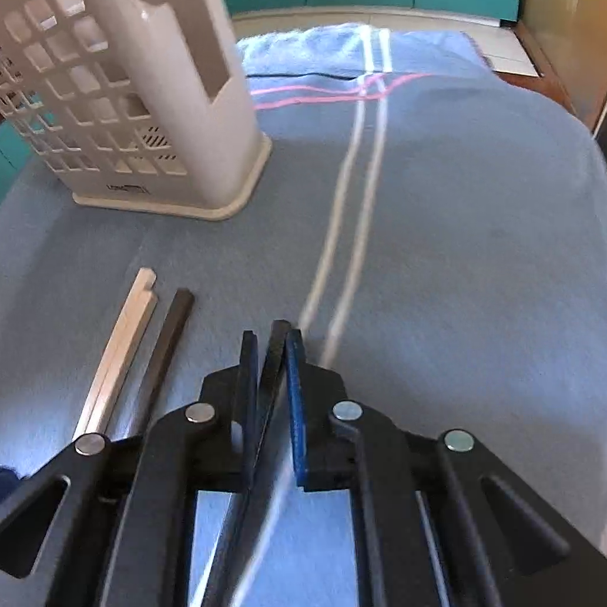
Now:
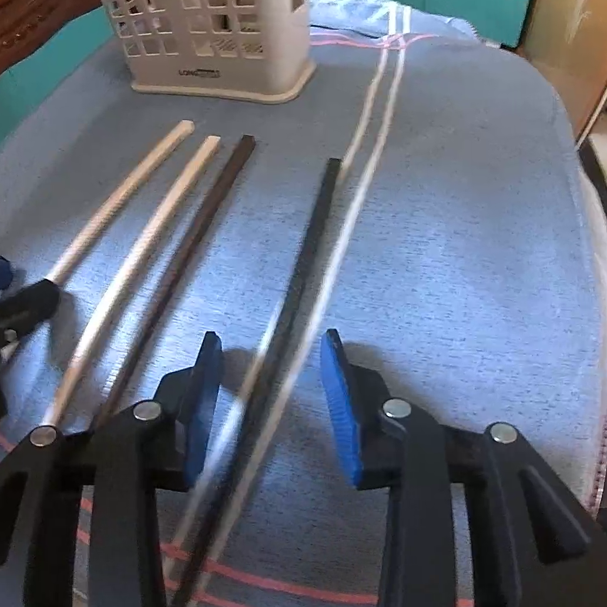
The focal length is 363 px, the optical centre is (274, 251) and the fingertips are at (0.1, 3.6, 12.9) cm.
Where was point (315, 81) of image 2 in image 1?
[271, 172]
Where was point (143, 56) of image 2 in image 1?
[67, 171]
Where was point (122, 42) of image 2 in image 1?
[42, 158]
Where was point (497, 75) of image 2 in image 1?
[511, 136]
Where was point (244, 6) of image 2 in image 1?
[139, 117]
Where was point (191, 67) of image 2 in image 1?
[117, 182]
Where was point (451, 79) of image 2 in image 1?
[449, 152]
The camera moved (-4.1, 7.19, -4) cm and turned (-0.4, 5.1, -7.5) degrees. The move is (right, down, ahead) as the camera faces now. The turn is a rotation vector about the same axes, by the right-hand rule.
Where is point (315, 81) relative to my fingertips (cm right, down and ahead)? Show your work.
Match in image 1: (271, 172)
Lens distortion: too large to triangulate
Depth ≈ 22.5 cm
Right of the camera ≈ 2.8 cm
Down from the camera ≈ -11.5 cm
From the fingertips = (right, down, depth) − fingertips = (2.8, -11.5, 22.5) − (0.1, 3.6, 12.9) = (2.7, -15.1, 9.6) cm
Between the fingers? no
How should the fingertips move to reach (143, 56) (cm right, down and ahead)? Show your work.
Match in image 1: (67, 171)
Lens distortion: noticeable, but triangulation still works here
Corrected for the turn = (67, 171) rotated by (0.4, -5.1, 7.5) degrees = (35, 134)
Shift in x = 35 − 143 = -108 px
Pixels from centre = 35 − 274 = -239 px
Depth = (focal length × move right − pixels from centre × move ahead) / shift = (363 × (-4.1) − (-239) × (-4)) / (-108) = (-1488.3 − 956) / (-108) = -2444.3 / (-108) = 22.6 cm
Right of the camera ≈ -9.6 cm
Down from the camera ≈ -14.3 cm
From the fingertips = (right, down, depth) − fingertips = (-9.6, -14.3, 22.6) − (0.1, 3.6, 12.9) = (-9.7, -17.9, 9.7) cm
Between the fingers? no
